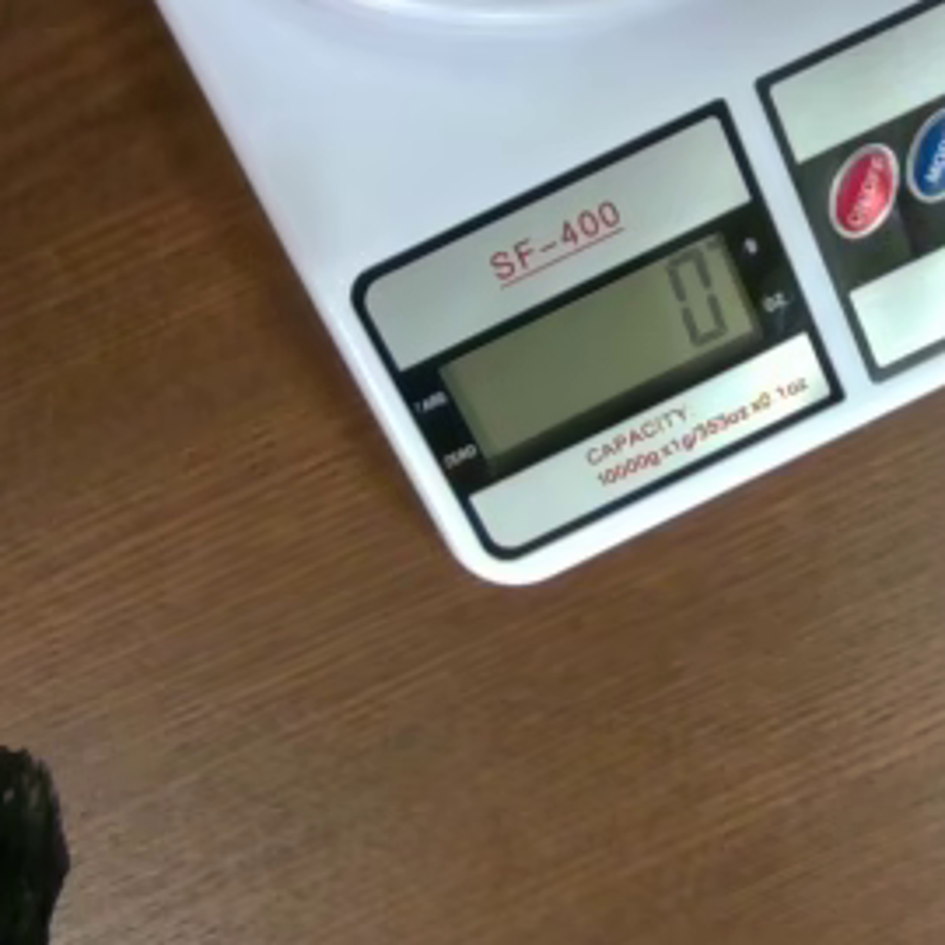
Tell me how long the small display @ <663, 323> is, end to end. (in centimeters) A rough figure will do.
about 5 centimeters
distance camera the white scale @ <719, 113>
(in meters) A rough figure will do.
about 0.18 meters
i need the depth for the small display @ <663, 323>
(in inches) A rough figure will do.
about 8 inches
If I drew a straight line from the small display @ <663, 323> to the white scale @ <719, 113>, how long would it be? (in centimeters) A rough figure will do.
about 4 centimeters
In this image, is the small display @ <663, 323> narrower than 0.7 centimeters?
nope
